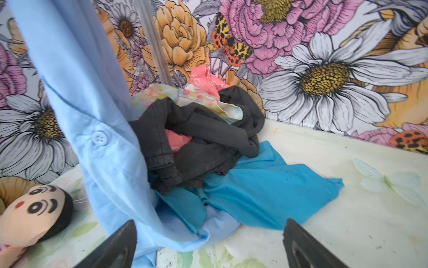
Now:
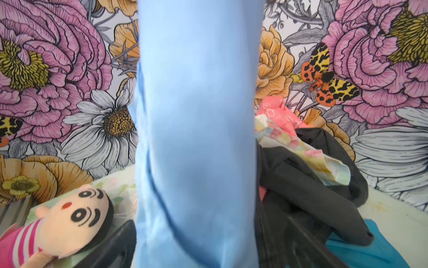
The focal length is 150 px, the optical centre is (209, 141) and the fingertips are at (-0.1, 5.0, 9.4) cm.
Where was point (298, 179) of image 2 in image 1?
[206, 122]
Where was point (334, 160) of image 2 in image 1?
[228, 104]
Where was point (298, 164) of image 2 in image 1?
[205, 112]
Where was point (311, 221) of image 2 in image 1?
[220, 147]
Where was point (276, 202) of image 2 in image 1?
[197, 142]
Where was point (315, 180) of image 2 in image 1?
[220, 121]
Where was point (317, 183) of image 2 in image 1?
[222, 122]
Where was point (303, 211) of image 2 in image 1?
[213, 142]
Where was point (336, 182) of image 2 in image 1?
[233, 118]
